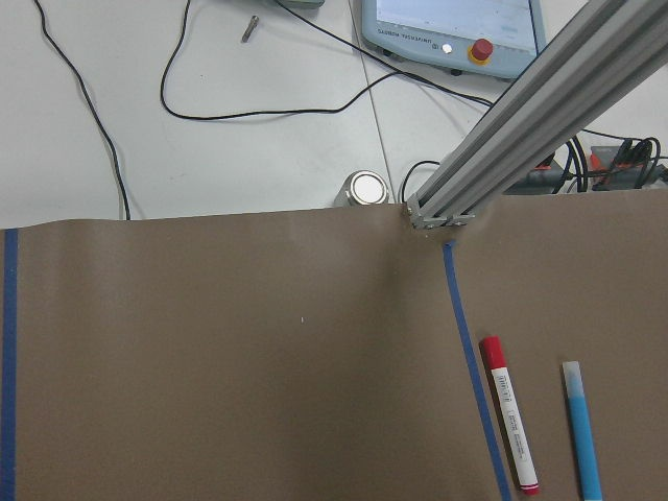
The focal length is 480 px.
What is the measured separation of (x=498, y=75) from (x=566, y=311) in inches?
15.08

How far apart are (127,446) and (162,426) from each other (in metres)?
0.03

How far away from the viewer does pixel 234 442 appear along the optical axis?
1.317ft

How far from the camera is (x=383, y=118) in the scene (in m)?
0.68

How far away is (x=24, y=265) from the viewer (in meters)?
0.41

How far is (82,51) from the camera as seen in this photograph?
23.72 inches

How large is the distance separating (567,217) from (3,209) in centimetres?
62.9

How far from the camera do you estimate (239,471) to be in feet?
1.30

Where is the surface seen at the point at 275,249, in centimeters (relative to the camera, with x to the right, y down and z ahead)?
(-5.7, -0.2, 46.4)

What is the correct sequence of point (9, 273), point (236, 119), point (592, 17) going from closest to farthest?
point (592, 17) < point (9, 273) < point (236, 119)

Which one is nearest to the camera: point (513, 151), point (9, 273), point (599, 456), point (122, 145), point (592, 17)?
point (592, 17)

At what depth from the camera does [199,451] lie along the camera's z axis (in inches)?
15.47

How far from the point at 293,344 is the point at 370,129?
0.35 meters

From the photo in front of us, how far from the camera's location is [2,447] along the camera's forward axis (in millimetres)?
361

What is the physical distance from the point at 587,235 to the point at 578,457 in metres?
0.25

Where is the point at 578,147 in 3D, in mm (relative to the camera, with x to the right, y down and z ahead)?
(281, -121, 557)

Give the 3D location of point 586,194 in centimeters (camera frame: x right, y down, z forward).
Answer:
(30.4, -7.0, 58.4)

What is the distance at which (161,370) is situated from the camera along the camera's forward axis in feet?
1.33

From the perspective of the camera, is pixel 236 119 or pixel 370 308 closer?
pixel 370 308

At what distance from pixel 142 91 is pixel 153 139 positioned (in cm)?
6.9

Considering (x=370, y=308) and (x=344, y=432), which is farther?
(x=370, y=308)

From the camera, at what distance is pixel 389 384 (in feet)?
1.47

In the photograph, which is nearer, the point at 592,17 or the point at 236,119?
the point at 592,17
